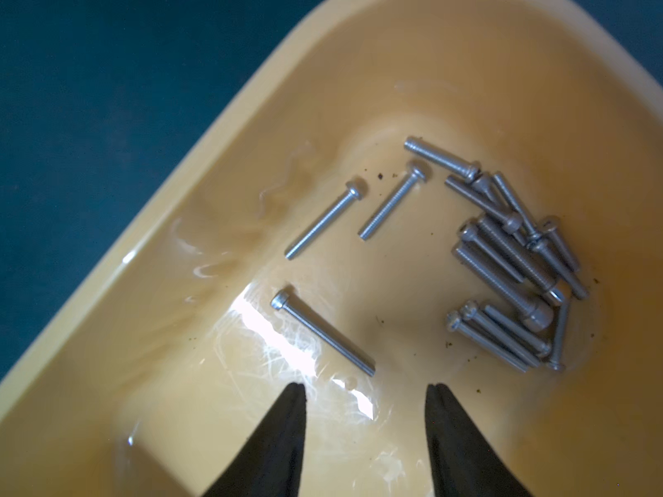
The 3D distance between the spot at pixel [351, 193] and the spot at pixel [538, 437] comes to 0.132 meters.
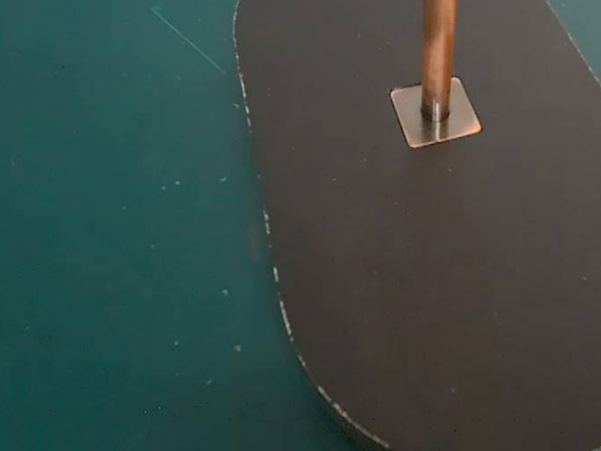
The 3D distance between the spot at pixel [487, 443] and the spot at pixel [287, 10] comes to 0.160 meters.
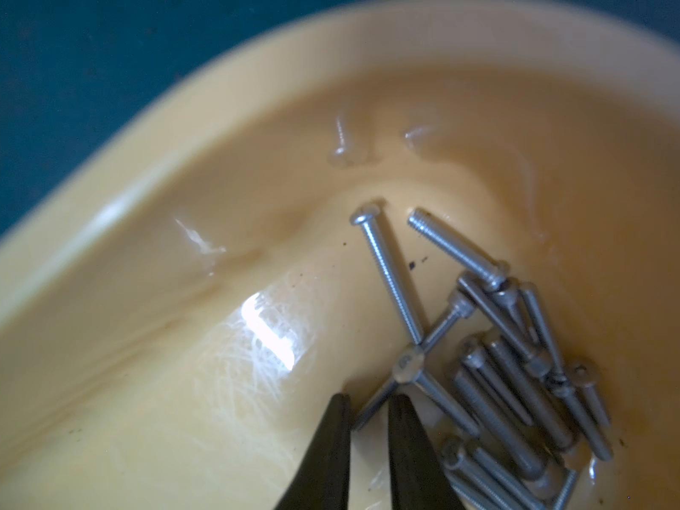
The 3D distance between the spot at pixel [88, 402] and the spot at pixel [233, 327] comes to 0.053 meters.
